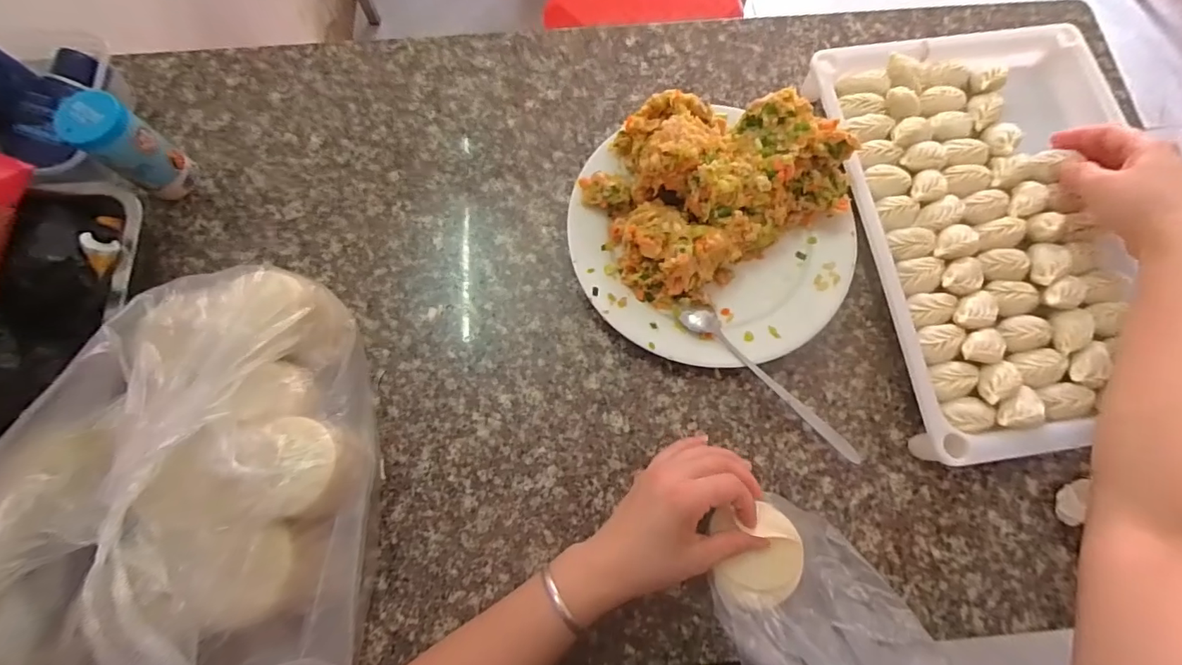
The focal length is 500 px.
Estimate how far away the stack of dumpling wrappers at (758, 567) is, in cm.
35.5
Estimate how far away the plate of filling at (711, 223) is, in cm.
41.9
